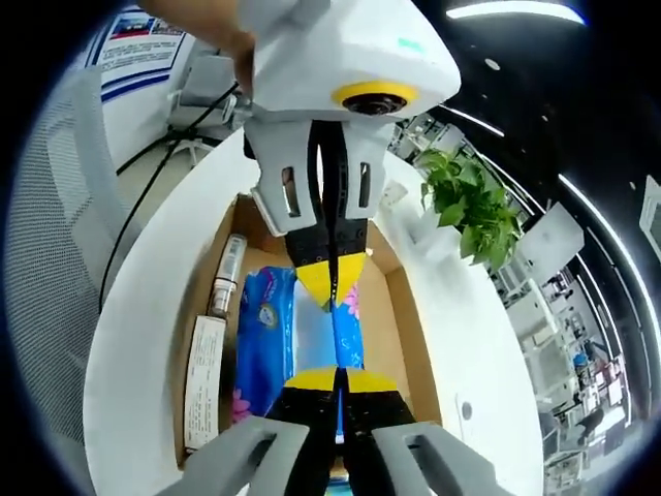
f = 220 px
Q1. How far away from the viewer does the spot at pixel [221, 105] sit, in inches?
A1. 52.2 in

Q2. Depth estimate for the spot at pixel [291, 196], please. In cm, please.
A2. 11.0 cm

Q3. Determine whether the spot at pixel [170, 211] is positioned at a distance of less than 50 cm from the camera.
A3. yes

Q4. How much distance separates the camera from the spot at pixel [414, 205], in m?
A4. 0.873 m

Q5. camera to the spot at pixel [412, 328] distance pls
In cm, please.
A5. 32.8 cm

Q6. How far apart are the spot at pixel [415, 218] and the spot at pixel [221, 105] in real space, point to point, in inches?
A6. 75.1 in

